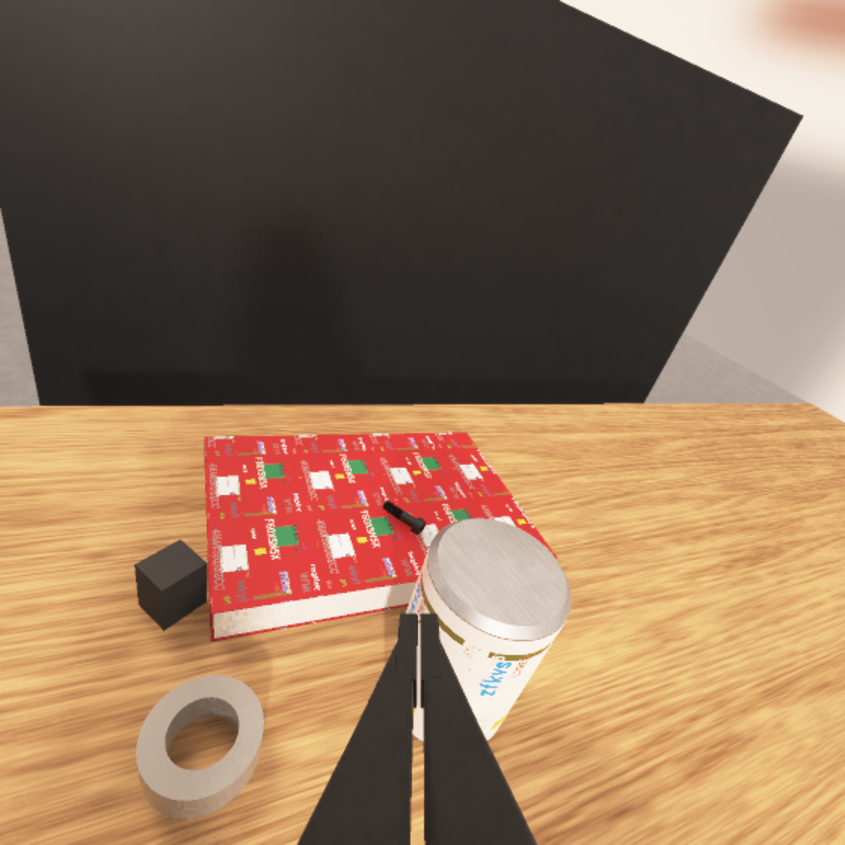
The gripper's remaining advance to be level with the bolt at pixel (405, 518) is 21.0 cm.
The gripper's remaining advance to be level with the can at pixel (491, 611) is 6.5 cm.
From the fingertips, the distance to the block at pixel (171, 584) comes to 18.6 cm.
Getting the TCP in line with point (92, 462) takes 25.6 cm to the left and 2.9 cm up.
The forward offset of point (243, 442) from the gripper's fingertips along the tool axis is 25.2 cm.
